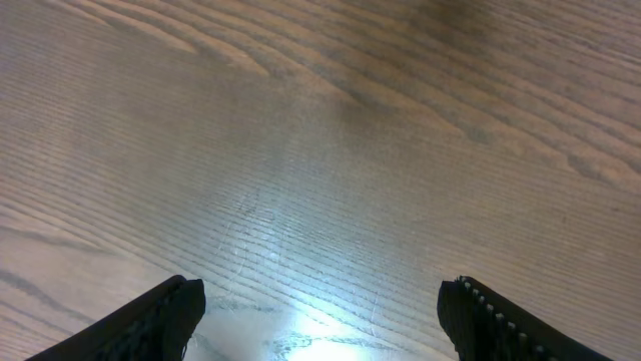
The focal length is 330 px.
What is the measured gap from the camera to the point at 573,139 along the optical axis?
24.6 centimetres

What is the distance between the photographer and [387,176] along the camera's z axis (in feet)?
0.843

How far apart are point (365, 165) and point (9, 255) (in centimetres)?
31.8

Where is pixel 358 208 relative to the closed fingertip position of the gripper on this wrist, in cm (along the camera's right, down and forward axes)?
(2.9, -1.2, 16.5)

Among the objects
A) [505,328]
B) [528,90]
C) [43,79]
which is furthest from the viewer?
[43,79]

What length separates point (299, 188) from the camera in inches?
10.31

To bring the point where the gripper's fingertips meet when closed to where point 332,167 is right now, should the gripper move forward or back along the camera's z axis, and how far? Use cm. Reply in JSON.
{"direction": "forward", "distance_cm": 16.4}

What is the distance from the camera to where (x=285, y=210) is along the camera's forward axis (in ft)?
0.867

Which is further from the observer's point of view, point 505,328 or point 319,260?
point 319,260

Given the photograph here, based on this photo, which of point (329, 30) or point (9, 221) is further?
point (9, 221)

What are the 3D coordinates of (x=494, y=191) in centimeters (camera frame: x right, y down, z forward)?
(13.3, 0.8, 25.3)

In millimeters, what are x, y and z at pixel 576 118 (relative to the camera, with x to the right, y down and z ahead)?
(192, -47, 244)

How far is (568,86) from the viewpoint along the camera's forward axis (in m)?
0.242

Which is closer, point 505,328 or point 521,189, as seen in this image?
point 505,328

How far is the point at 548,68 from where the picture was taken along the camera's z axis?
9.53 inches

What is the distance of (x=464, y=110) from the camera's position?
0.249 metres

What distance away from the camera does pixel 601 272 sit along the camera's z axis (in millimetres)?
253

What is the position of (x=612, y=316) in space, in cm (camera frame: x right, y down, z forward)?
(23.0, 10.7, 25.6)

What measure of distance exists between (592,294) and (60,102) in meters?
0.458

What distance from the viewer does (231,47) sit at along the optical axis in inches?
10.02

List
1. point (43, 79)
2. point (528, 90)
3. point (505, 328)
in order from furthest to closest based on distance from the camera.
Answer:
point (43, 79)
point (528, 90)
point (505, 328)

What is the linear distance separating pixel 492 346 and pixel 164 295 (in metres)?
0.084

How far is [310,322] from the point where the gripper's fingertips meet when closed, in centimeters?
19.6

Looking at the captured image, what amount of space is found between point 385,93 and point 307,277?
0.159 meters

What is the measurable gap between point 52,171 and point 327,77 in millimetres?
244

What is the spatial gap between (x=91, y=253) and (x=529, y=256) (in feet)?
1.194

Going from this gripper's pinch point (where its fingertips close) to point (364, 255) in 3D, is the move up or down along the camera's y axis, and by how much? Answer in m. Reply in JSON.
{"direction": "down", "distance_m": 0.026}
